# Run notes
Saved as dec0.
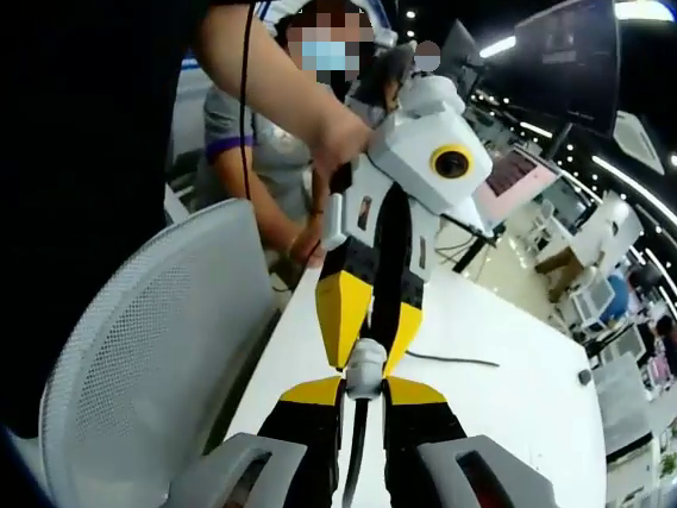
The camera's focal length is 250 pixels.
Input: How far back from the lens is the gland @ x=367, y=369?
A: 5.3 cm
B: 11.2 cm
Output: B
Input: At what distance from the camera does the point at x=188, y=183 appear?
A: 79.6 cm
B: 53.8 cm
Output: A
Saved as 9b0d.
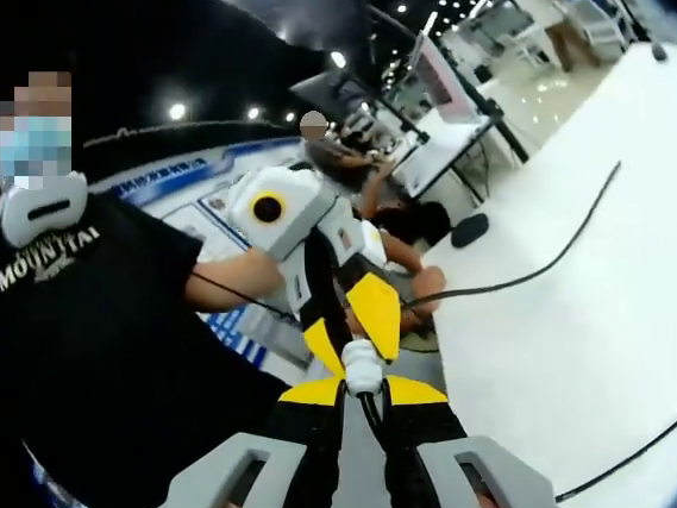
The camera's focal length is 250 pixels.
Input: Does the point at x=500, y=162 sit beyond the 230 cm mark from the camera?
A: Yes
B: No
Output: B
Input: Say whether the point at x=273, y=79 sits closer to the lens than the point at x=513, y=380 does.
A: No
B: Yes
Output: A
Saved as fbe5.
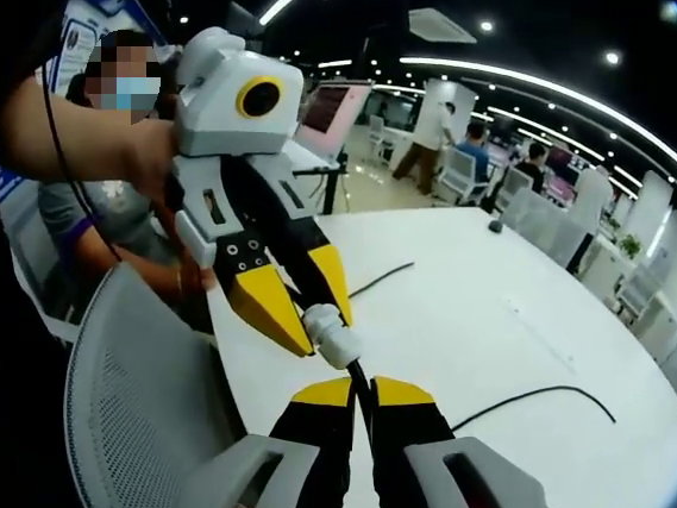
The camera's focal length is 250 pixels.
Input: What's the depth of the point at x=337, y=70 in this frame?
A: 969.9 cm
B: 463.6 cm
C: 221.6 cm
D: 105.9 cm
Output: B
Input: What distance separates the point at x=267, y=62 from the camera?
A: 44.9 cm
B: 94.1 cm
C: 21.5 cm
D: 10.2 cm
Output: D
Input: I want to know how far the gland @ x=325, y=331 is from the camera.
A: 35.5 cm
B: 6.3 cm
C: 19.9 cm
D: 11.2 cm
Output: D
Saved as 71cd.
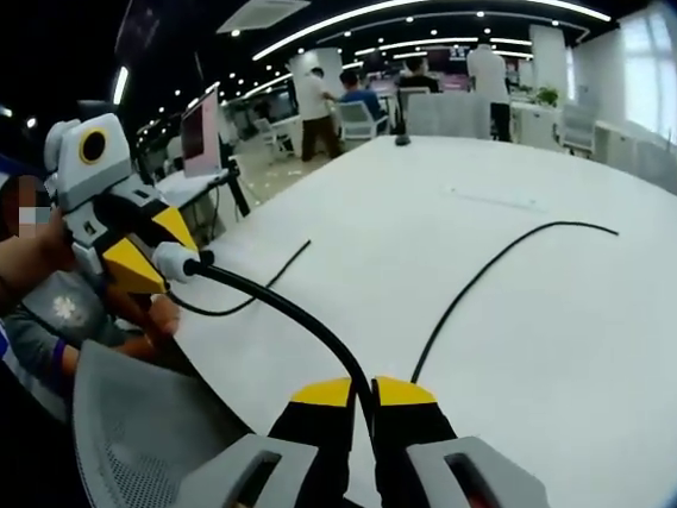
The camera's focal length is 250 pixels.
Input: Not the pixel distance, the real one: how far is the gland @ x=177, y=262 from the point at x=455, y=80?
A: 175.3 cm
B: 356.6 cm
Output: B
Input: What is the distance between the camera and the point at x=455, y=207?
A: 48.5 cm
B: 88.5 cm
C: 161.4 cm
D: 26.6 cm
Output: A
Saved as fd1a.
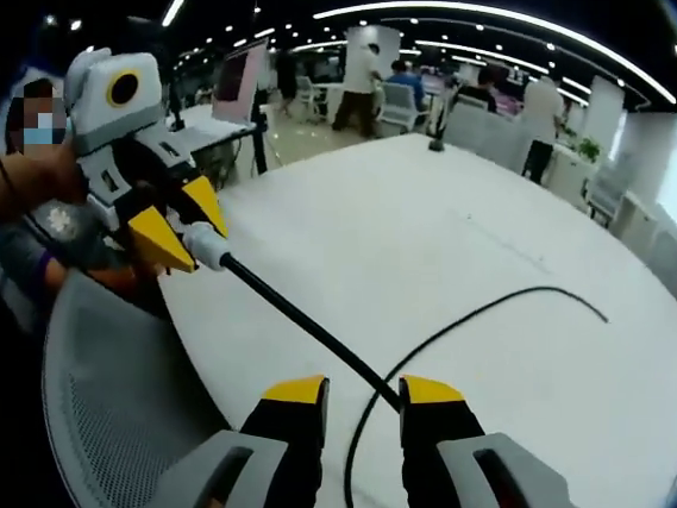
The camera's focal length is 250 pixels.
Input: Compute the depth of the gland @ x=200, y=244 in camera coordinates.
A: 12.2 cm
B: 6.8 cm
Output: A
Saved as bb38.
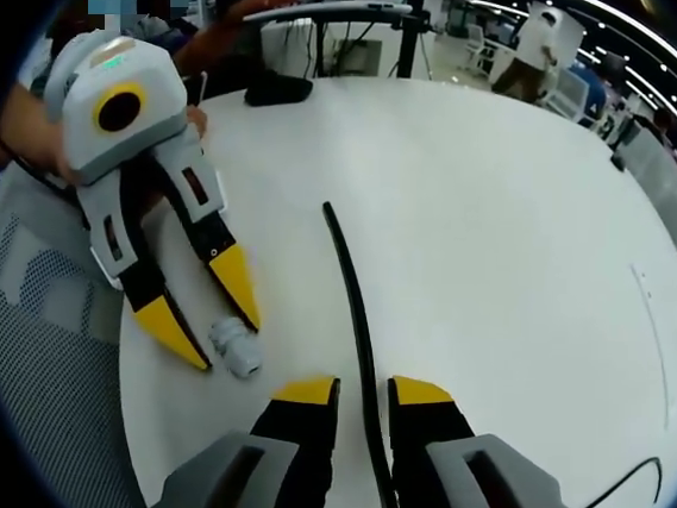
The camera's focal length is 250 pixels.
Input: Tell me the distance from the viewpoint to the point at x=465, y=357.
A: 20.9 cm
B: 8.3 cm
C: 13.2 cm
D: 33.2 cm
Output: C
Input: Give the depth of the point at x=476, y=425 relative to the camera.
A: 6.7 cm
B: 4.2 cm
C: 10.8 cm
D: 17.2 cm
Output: C
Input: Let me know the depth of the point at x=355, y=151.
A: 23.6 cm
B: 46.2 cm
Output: A
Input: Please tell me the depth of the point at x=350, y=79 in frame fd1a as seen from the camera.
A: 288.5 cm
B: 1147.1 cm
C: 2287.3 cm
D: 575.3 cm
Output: A
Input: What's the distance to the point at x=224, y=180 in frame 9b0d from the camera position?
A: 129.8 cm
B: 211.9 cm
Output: B
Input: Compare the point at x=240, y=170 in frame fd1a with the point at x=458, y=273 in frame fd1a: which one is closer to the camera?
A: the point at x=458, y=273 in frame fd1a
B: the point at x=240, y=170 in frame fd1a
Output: A
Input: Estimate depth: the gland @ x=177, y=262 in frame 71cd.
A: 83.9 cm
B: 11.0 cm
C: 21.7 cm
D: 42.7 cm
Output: B
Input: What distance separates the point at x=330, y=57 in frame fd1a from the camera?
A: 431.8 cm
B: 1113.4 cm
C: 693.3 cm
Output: A
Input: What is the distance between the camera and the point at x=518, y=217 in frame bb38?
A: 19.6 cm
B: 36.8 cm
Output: A
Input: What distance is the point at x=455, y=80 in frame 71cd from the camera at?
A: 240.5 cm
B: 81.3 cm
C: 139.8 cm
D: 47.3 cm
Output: A
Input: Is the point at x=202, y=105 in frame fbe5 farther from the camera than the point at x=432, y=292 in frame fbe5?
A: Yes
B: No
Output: B
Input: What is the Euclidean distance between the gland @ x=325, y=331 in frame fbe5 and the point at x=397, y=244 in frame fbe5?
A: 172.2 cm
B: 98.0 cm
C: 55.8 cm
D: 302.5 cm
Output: C
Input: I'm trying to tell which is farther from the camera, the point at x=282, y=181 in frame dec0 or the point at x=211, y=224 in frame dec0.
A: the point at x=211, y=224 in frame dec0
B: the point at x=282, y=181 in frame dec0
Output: B
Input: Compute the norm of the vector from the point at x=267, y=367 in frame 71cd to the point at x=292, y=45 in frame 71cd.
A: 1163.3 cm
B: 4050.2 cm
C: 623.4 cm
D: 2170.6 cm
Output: C
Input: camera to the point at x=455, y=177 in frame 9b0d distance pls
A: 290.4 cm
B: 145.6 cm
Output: B
